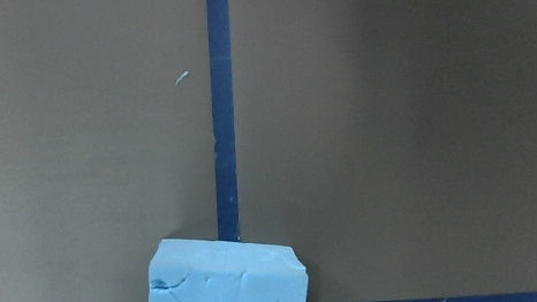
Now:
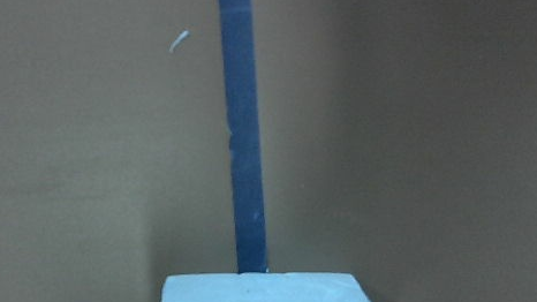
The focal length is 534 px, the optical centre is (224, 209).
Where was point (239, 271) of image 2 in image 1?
[215, 238]
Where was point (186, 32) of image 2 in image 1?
[186, 72]
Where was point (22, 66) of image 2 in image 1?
[74, 91]
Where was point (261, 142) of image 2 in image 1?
[235, 148]
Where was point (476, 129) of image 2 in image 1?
[382, 143]
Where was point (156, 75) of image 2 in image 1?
[165, 100]
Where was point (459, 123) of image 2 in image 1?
[370, 139]
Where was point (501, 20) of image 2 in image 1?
[398, 70]
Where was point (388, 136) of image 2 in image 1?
[323, 146]
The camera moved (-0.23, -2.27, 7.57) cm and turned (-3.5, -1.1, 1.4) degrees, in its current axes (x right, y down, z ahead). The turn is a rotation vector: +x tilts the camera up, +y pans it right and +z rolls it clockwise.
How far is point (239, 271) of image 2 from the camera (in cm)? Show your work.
Same point in image 1: (215, 238)
Lens distortion: small
With the camera's turn undone = (215, 238) rotated by (3.5, 1.1, -1.4) degrees = (226, 205)
Shift in y = 205 - 271 = -66 px
Pixels from centre = 205 - 209 = -4 px
Depth = (focal length * move down - pixels from centre * move ahead) / shift = (534 * (-2.27) - (-4) * 7.57) / (-66) = (-1212.18 - (-30.28)) / (-66) = -1181.9 / (-66) = 17.9 cm
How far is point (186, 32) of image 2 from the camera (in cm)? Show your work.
Same point in image 1: (186, 72)
Lens distortion: small
With the camera's turn undone = (186, 72) rotated by (3.5, 1.1, -1.4) degrees = (192, 38)
Shift in x = 192 - 186 = 6 px, too small to triangulate
Depth ~ 16.5 cm
